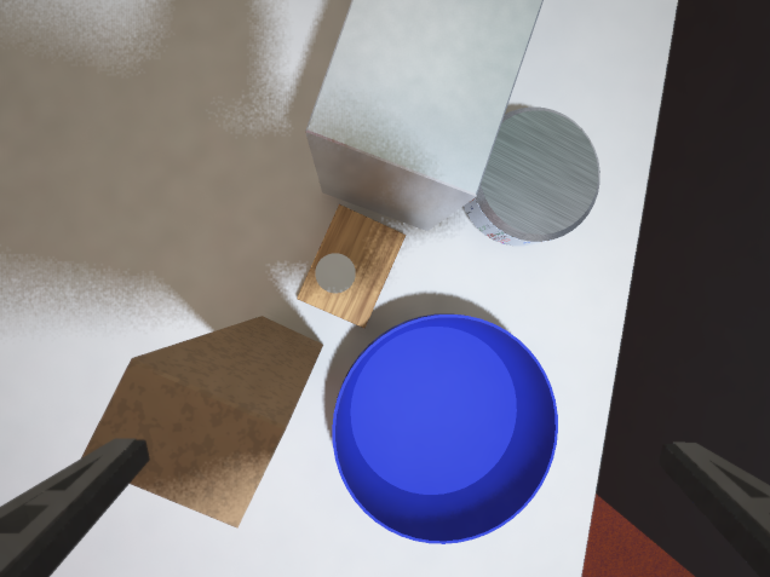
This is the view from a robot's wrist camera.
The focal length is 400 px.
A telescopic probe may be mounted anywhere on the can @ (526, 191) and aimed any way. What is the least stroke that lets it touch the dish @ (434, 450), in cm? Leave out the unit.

5.6

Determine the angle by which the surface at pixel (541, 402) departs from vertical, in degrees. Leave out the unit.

8

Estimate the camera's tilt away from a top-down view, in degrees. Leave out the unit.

5

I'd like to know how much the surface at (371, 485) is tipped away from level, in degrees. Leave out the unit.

69

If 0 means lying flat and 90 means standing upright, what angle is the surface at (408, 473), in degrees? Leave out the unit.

0

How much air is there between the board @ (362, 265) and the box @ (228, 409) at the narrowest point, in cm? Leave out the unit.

2.1

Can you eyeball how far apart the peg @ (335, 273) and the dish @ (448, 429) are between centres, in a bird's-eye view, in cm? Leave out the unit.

11.4

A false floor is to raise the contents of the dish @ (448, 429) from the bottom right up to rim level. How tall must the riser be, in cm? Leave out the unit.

3.6

